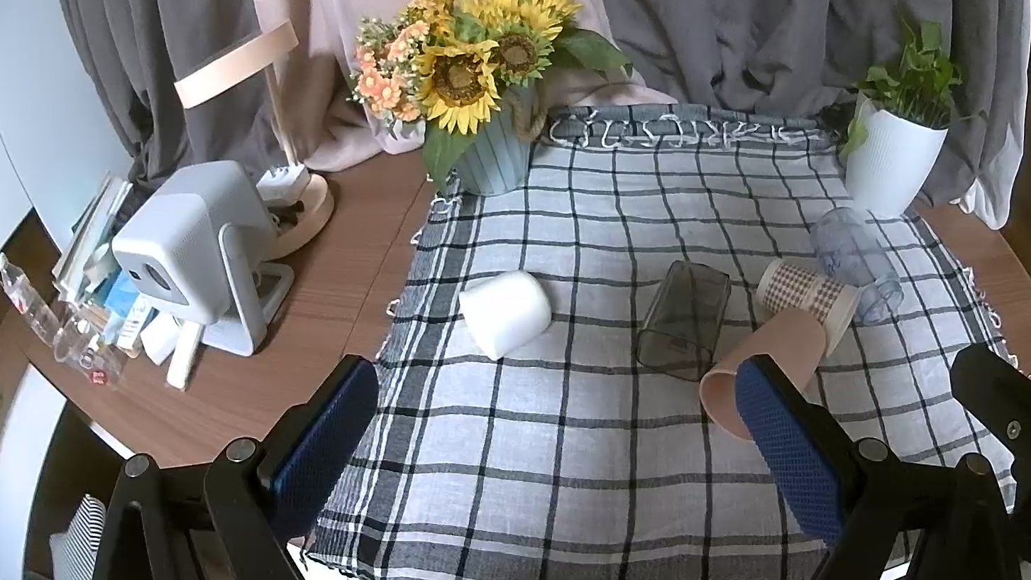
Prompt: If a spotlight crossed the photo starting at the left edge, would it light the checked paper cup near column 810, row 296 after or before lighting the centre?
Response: after

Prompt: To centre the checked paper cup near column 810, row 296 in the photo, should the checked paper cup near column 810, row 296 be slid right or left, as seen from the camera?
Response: left

